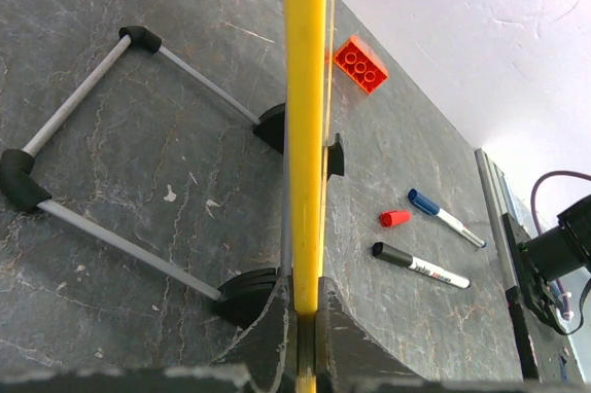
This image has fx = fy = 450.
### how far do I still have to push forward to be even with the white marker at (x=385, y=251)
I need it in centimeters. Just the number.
12.3

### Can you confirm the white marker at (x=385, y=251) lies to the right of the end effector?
Yes

